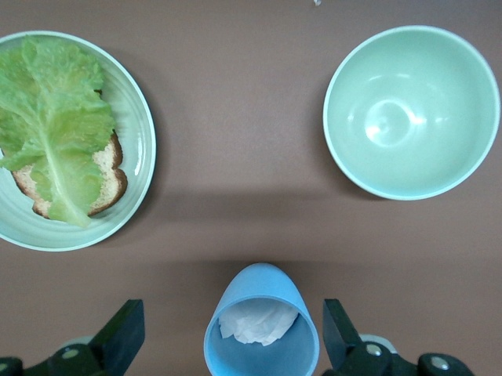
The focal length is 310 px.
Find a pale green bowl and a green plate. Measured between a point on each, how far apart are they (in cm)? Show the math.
Pale green bowl: pixel (412, 113), depth ≈ 27.5 cm
Green plate: pixel (25, 229), depth ≈ 29.4 cm
Offset in the image plane ≈ 38.2 cm
Depth offset = 29.4 - 27.5 = 1.9 cm
Total distance = sqrt(offset in the image plane^2 + depth offset^2) = sqrt(38.2^2 + 1.9^2) = 38.2 cm
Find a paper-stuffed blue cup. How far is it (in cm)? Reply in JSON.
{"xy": [274, 342], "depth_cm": 27.5}
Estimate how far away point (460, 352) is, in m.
0.308
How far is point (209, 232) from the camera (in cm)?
30.5
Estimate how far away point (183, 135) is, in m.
0.297
